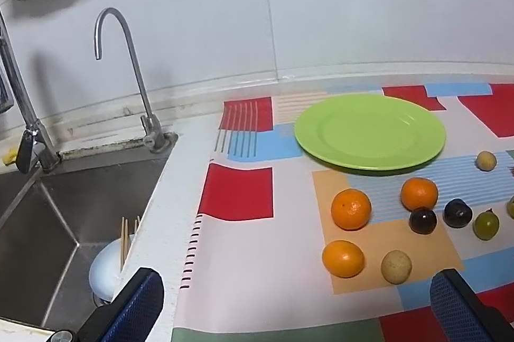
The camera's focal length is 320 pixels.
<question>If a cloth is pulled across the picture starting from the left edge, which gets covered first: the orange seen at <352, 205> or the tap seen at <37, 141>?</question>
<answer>the tap</answer>
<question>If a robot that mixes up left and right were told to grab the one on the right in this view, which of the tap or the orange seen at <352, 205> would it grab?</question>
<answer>the tap</answer>
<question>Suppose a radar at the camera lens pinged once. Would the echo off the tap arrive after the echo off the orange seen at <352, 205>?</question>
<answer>yes</answer>
